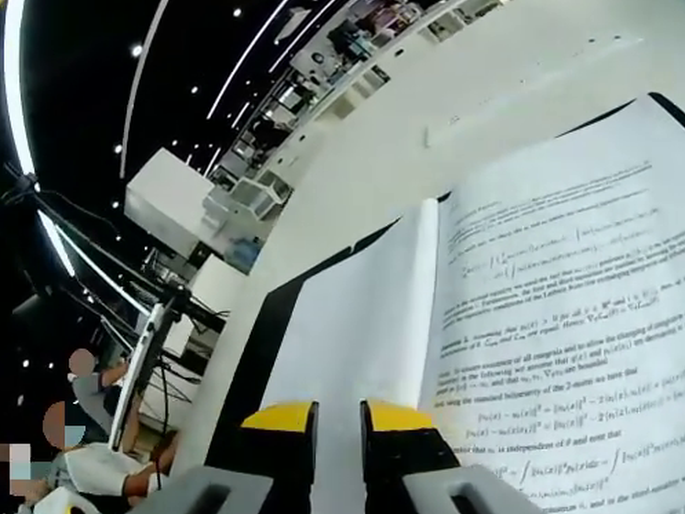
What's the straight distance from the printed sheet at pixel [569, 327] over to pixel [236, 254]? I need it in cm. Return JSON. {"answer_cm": 400}
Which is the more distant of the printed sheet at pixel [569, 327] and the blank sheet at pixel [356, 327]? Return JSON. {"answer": "blank sheet"}
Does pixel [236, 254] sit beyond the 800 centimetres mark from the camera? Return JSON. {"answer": false}
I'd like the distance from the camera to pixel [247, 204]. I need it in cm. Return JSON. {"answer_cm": 321}
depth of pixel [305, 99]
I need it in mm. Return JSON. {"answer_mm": 4917}
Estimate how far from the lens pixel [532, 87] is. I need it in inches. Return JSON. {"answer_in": 8}
